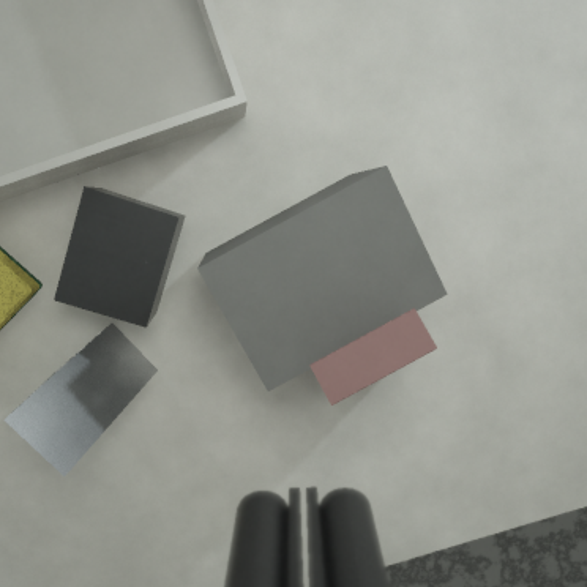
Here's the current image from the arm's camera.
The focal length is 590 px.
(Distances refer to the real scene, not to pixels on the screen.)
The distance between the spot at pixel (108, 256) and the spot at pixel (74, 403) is 101 millimetres.
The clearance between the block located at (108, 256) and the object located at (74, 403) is 17 millimetres.
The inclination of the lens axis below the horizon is 80 degrees.
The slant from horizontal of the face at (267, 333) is 0 degrees.
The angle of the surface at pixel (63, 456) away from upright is 32 degrees.
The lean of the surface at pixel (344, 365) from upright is 70 degrees.
